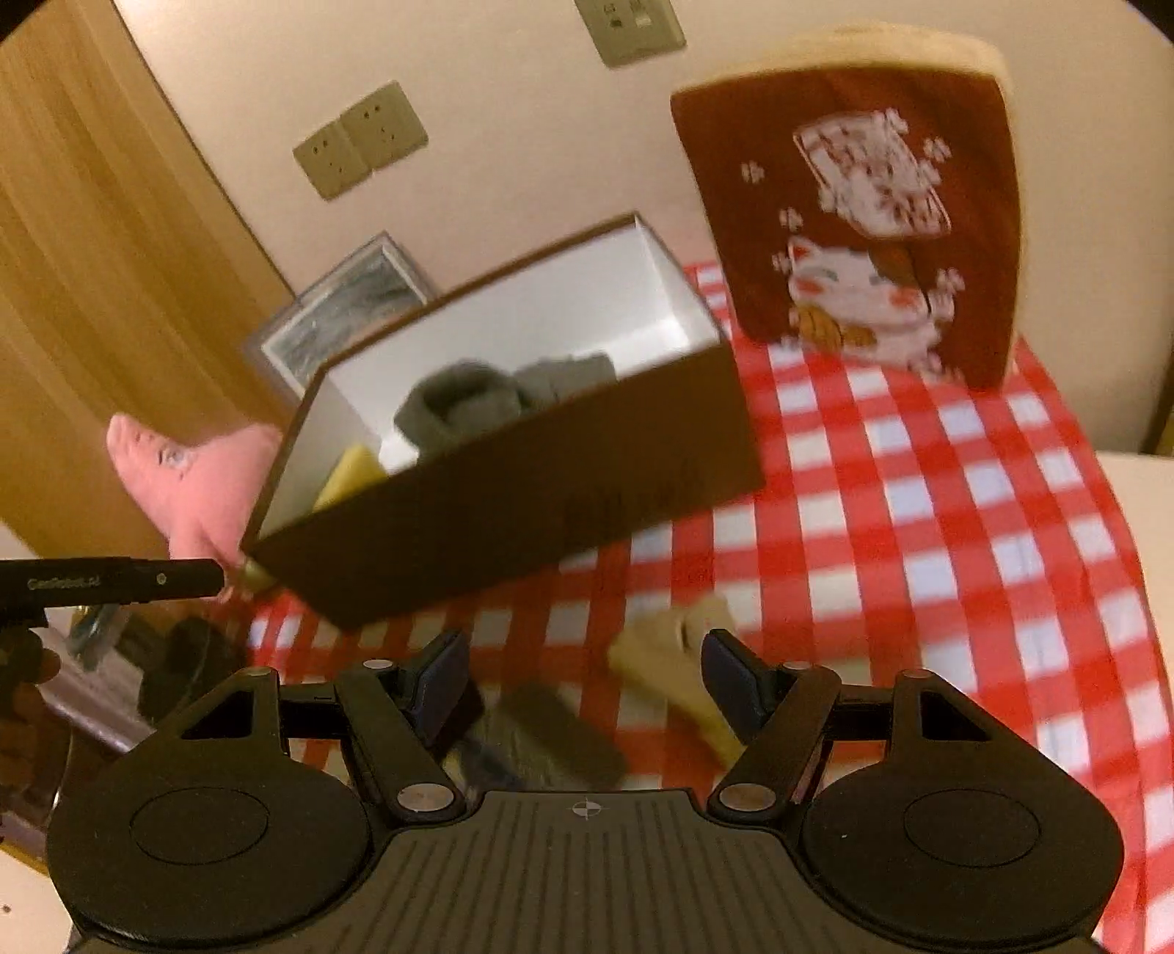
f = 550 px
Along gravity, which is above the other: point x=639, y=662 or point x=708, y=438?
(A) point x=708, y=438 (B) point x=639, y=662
A
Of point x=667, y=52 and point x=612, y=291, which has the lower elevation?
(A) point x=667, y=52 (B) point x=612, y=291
B
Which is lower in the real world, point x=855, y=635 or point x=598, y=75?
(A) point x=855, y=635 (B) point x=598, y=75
A
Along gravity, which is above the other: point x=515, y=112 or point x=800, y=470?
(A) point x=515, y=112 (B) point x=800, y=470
A
